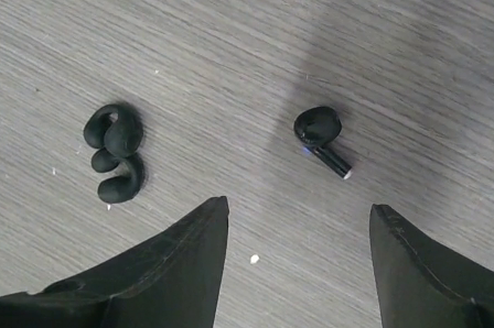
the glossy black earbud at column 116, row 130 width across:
2.5 cm
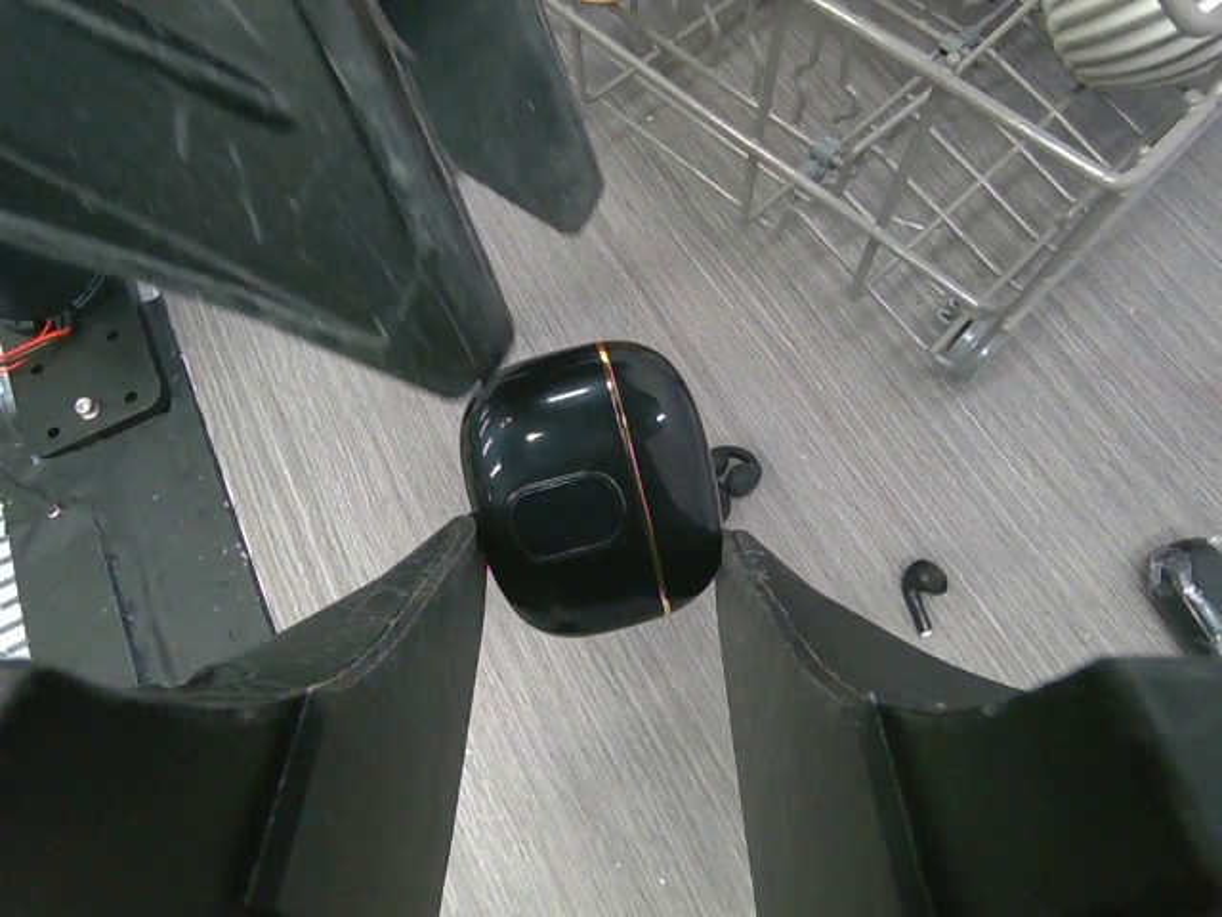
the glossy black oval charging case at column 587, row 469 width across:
4.2 cm
